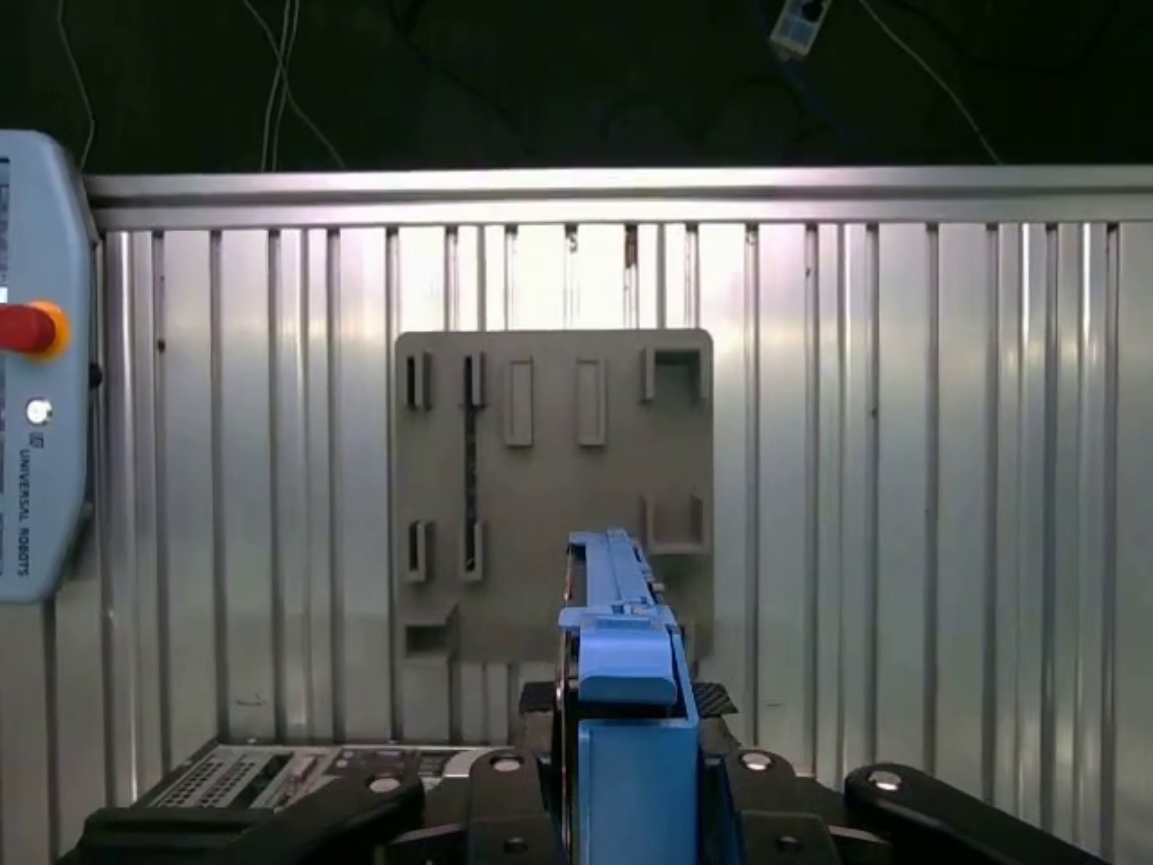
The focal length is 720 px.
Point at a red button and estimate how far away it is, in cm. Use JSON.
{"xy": [33, 341], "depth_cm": 42.5}
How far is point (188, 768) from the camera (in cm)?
43.7
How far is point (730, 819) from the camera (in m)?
0.101
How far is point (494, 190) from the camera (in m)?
0.476
